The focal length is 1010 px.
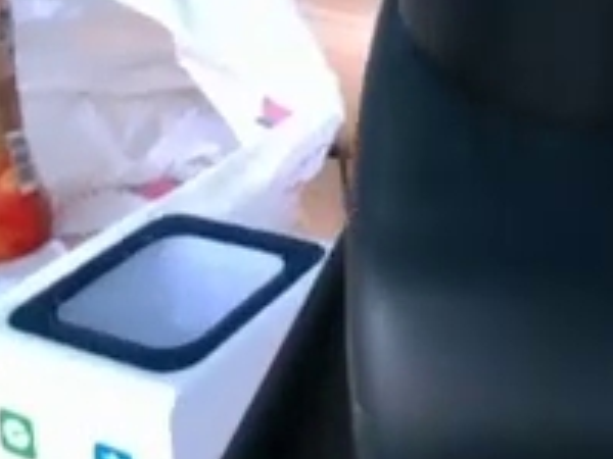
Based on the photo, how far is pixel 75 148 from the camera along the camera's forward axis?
2.296 feet

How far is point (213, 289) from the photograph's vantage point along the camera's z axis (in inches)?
15.45

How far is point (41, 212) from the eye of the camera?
60.6 centimetres

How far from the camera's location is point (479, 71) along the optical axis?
0.06m

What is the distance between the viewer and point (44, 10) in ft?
2.06

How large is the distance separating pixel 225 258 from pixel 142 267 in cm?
3.3

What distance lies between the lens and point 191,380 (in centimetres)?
34.1

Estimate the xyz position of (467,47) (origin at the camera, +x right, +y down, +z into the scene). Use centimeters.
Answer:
(1.0, -1.2, 6.5)

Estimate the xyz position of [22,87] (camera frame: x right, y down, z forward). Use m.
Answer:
(-0.167, -0.086, 0.661)

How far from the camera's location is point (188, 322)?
373mm

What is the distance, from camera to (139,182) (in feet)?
2.26

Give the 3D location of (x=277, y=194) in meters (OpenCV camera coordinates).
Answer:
(-0.013, -0.018, 0.525)

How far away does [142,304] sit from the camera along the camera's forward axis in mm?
392

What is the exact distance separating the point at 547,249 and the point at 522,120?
0.036ft
